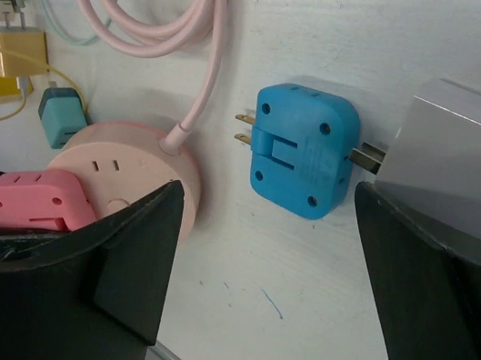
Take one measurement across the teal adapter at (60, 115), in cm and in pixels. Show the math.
Real size ≈ 3.9 cm
Edge pixels: (42, 122), (82, 109)
Size in the image = √((82 - 42)² + (122 - 109)²) = 42 px
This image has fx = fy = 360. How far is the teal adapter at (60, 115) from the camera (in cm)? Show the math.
Depth = focal length × real size / size in the image = 360 × 3.9 / 42 = 33.4 cm
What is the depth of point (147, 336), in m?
0.109
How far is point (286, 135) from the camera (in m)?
0.182
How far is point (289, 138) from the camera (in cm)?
18.1
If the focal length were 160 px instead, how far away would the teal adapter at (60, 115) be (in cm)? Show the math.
Depth = focal length × real size / size in the image = 160 × 3.9 / 42 = 14.9 cm
